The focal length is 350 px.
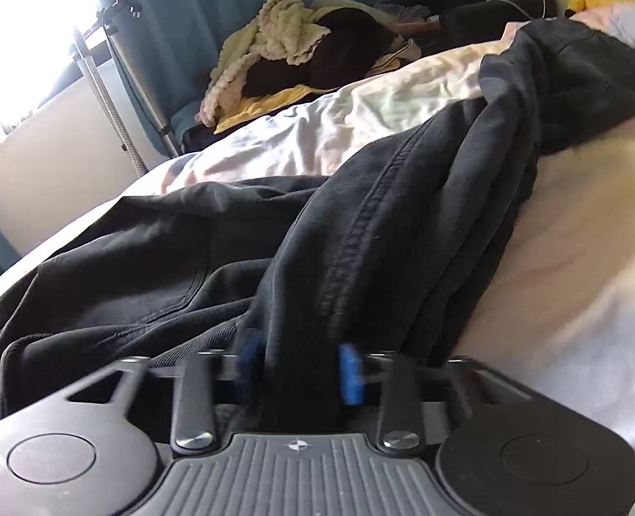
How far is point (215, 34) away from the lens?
115.4cm

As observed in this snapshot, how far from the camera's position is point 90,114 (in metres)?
1.13

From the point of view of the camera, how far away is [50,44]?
3.152 ft

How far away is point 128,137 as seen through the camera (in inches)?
41.13

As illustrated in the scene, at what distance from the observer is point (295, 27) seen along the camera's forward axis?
95.2 cm

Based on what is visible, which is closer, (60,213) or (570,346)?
(570,346)

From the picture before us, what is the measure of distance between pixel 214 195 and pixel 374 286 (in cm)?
16.5

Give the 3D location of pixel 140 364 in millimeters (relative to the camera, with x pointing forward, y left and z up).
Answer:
(88, 50, -30)

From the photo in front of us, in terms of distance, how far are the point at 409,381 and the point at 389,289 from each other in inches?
2.55

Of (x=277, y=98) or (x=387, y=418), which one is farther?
(x=277, y=98)

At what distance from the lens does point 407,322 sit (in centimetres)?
14.5

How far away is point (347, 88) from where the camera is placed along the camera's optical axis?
458 millimetres

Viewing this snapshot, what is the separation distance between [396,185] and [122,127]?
1.14m

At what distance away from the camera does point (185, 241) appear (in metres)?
0.26

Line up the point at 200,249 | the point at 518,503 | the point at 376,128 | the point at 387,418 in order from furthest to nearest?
the point at 376,128 > the point at 200,249 > the point at 387,418 > the point at 518,503

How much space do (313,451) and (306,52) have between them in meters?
1.12

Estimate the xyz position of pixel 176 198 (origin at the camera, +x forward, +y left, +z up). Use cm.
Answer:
(26.9, 11.5, 4.8)

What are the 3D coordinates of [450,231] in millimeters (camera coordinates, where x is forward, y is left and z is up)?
(157, -62, 12)

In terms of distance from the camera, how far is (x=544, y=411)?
0.06 meters

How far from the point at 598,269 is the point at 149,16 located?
1473 mm

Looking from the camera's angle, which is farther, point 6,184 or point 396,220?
point 6,184

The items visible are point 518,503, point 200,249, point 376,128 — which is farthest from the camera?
point 376,128

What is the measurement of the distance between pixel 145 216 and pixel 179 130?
3.200 ft
